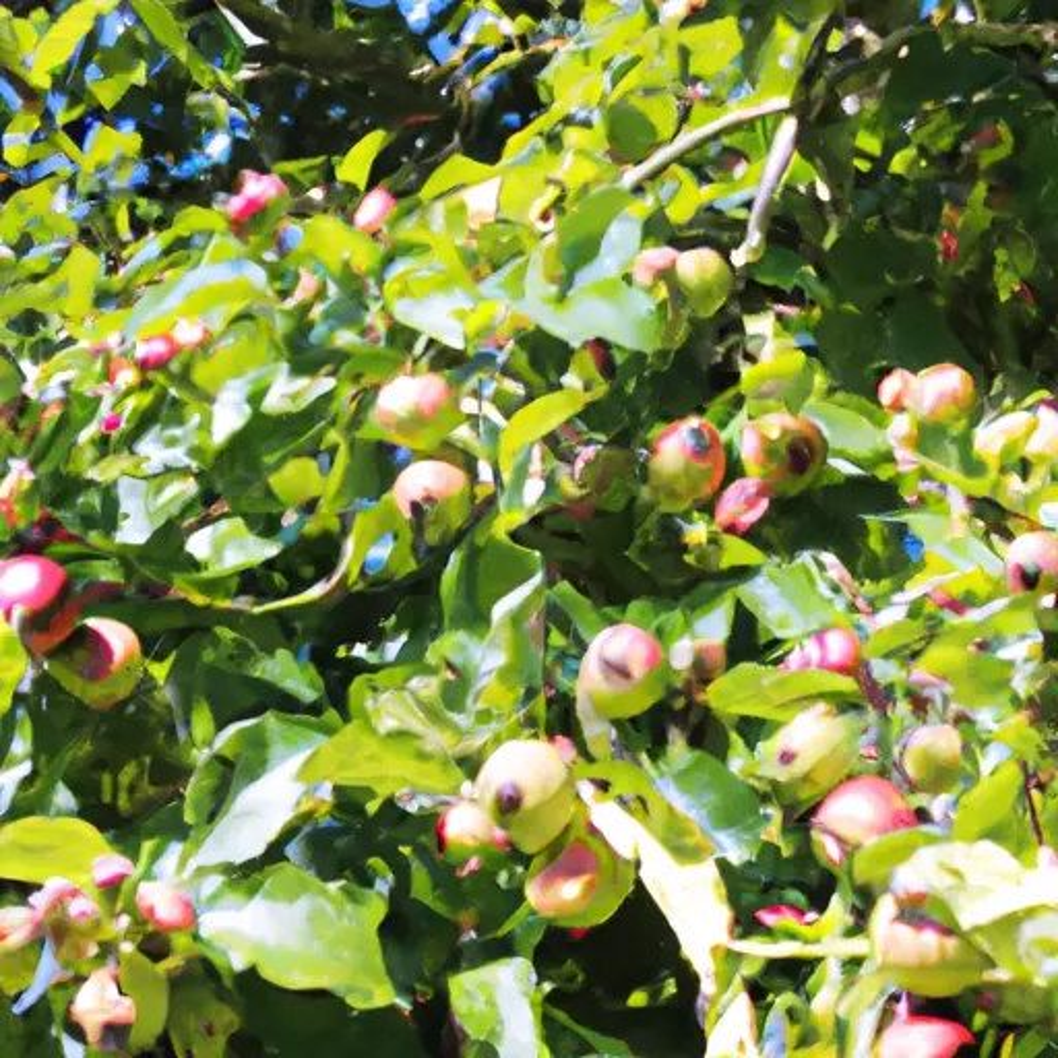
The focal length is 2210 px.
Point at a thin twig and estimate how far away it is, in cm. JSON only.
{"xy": [699, 139], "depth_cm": 98.1}
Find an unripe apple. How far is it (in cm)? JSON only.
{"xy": [922, 953], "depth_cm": 72.3}
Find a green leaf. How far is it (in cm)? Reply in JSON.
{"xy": [302, 935], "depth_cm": 80.2}
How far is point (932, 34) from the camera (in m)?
1.084
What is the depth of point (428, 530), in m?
0.910
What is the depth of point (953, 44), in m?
1.096
